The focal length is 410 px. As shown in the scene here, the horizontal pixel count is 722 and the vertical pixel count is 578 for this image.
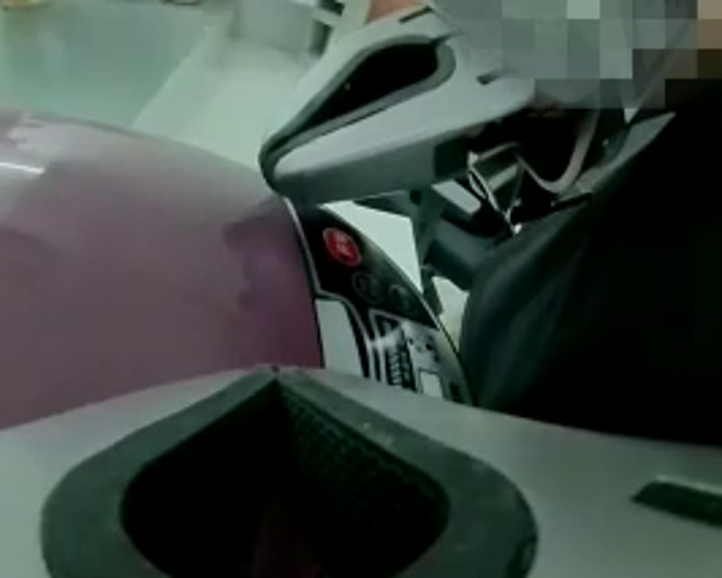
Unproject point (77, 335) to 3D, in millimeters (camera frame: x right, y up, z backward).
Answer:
(-74, -16, -95)

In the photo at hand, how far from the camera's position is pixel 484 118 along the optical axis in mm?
141

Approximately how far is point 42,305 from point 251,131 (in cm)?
183.5

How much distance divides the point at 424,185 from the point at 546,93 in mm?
59

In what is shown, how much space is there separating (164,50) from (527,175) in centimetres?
198.3

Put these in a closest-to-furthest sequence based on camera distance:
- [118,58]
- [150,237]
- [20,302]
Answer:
[20,302]
[150,237]
[118,58]

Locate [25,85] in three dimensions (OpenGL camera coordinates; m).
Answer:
(-1.284, 0.730, -1.097)

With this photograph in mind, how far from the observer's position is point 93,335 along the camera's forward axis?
9.8 centimetres

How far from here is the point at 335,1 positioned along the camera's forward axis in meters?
2.080

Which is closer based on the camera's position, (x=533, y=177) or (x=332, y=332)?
(x=332, y=332)

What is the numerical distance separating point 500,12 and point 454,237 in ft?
3.436

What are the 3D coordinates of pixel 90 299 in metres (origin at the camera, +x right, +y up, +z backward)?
(-0.076, -0.007, -0.103)

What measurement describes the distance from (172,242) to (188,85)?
187.0 centimetres

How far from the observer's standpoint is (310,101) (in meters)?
0.161

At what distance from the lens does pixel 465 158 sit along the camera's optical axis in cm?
15.9

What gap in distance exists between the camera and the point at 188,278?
12.6 cm

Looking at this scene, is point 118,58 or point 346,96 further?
point 118,58

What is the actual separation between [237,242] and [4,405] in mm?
94

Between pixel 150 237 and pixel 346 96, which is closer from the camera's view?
pixel 150 237

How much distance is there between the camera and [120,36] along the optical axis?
150.9 centimetres

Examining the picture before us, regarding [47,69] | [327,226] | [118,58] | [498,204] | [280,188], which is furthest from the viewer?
[118,58]

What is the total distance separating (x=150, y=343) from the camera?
10.7cm

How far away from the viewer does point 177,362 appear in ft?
0.356
